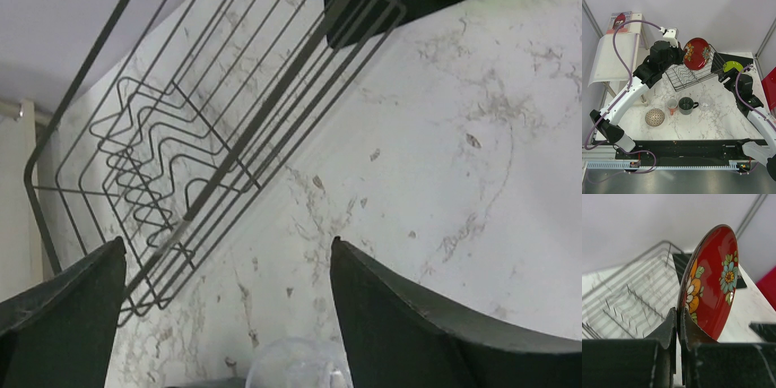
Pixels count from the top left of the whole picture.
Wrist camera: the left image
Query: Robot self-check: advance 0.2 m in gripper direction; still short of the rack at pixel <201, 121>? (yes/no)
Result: Yes
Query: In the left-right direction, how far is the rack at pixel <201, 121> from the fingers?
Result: About 3.2 cm left.
